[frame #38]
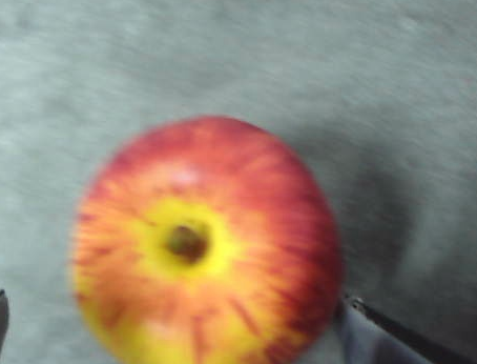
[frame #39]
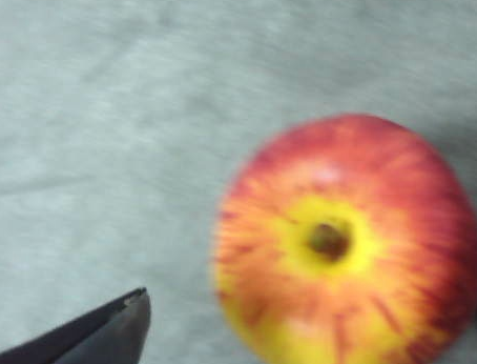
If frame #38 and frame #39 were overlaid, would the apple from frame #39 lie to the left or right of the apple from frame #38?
right
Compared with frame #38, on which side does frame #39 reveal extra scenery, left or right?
left
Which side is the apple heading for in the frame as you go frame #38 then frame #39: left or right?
right
